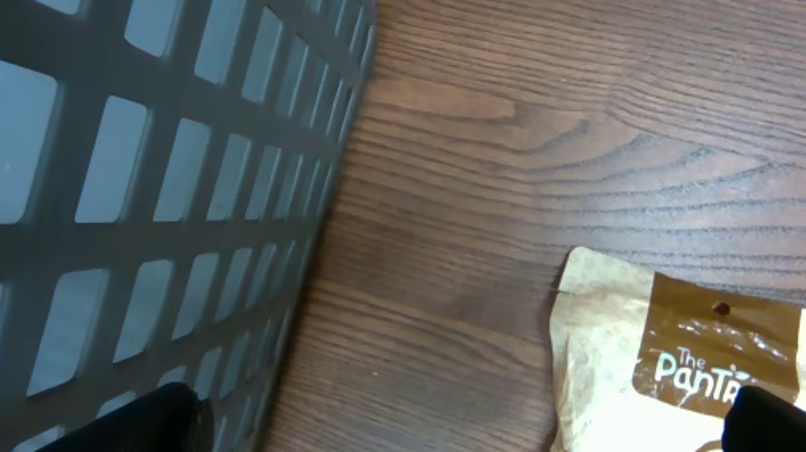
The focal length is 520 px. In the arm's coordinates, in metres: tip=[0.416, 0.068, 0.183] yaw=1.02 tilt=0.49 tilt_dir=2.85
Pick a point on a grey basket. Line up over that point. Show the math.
Grey basket: at (156, 64)
Going straight down, the gripper lands at: (497, 301)
Gap right in the picture ≈ -0.065 m
Gap up in the picture ≈ 0.070 m
Picture right, in the arm's axes = (cos(yaw), sin(yaw)) = (cos(1.02), sin(1.02)) = (0.523, 0.852)
Picture up, in the arm's axes = (-sin(yaw), cos(yaw)) = (-0.852, 0.523)
Move = gap right · picture right + gap up · picture up = -0.065 · (0.523, 0.852) + 0.070 · (-0.852, 0.523) = (-0.094, -0.019) m
Goal = tip + move = (0.416, 0.068) + (-0.094, -0.019) = (0.322, 0.049) m
Distance to move = √((-0.094)² + (-0.019)²) = 0.096 m
Lined up to begin with (within 0.02 m)? 0.096 ≥ 0.02, so no
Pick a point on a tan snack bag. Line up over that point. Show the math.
Tan snack bag: at (663, 342)
Going straight down, the gripper lands at: (497, 301)
Gap right in the picture ≈ 0.078 m
Gap up in the picture ≈ -0.014 m
Picture right, in the arm's axes = (cos(yaw), sin(yaw)) = (cos(1.02), sin(1.02)) = (0.523, 0.852)
Picture up, in the arm's axes = (-sin(yaw), cos(yaw)) = (-0.852, 0.523)
Move = gap right · picture right + gap up · picture up = 0.078 · (0.523, 0.852) + (-0.014) · (-0.852, 0.523) = (0.053, 0.059) m
Goal = tip + move = (0.416, 0.068) + (0.053, 0.059) = (0.469, 0.127) m
Distance to move = √(0.053² + 0.059²) = 0.079 m
Lined up to begin with (within 0.02 m)? 0.079 ≥ 0.02, so no
